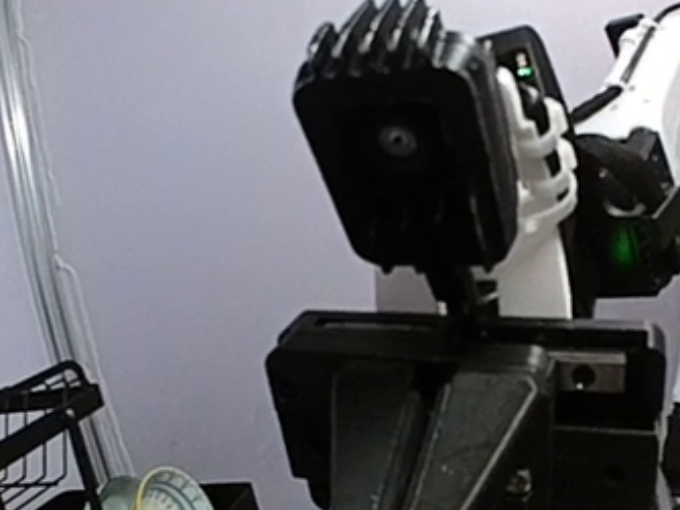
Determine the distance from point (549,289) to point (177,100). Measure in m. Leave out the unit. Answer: 0.712
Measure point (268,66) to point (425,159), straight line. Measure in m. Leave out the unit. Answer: 0.668
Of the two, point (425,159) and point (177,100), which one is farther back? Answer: point (177,100)
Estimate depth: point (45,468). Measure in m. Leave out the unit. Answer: 0.814
